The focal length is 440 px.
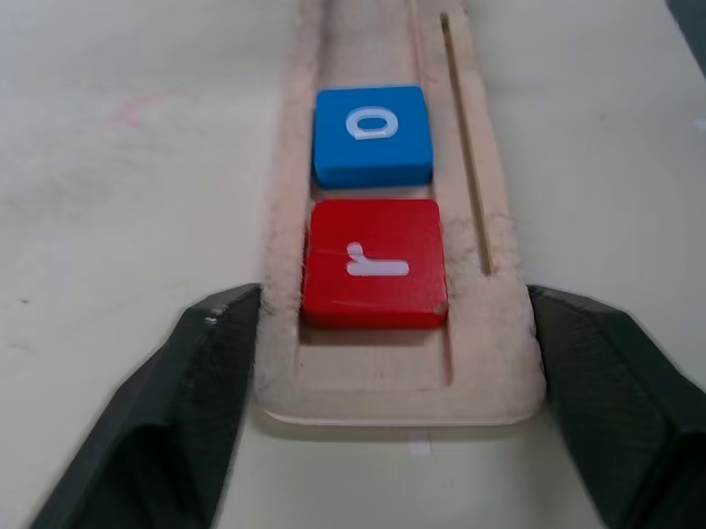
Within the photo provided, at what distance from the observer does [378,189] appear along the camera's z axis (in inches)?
4.25

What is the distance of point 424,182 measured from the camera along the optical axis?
0.350 ft

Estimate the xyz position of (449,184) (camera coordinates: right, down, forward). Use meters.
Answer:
(0.023, -0.020, 0.102)

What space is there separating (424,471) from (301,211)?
0.061m

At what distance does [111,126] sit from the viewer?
4.89 inches

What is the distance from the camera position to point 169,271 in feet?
0.329

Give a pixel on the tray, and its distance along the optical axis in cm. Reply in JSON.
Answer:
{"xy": [485, 364], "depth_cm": 8.3}

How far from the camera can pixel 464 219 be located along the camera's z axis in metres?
0.097

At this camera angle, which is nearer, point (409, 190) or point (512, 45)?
point (409, 190)

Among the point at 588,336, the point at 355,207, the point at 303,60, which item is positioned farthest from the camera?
the point at 303,60

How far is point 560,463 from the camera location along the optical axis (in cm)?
7.7

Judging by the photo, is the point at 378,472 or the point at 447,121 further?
the point at 447,121

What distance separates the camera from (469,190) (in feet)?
0.338

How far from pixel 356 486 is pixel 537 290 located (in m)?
0.053

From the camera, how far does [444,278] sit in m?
0.089

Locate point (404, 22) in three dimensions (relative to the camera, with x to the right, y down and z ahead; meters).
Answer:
(0.017, -0.081, 0.138)

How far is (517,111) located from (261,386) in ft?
0.321

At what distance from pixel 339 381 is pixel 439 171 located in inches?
2.16
